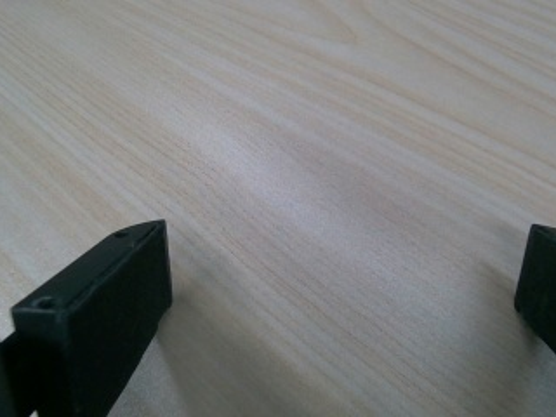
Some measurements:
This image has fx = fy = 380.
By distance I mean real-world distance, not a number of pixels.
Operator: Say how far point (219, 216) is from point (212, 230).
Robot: Just about 5 millimeters.
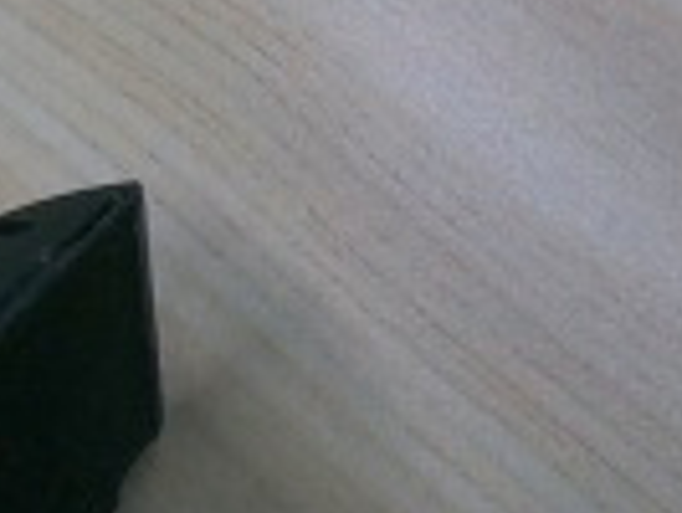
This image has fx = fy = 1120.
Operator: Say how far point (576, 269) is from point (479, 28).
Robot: Just about 29 millimeters.
